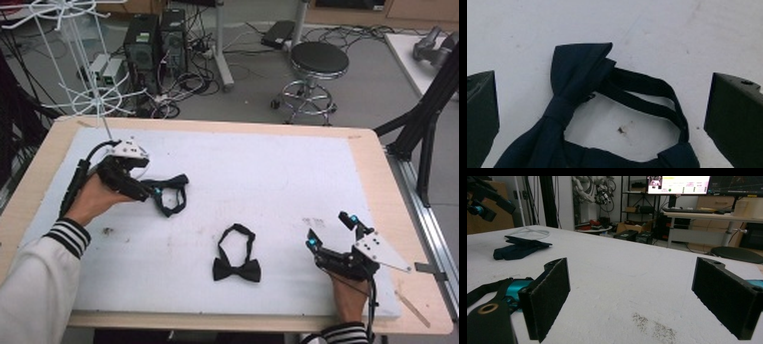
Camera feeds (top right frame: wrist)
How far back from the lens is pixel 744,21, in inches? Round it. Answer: ~9 inches
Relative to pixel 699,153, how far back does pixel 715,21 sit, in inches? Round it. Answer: ~2 inches
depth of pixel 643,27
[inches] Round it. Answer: ~9 inches
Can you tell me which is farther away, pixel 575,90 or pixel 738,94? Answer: Pixel 575,90
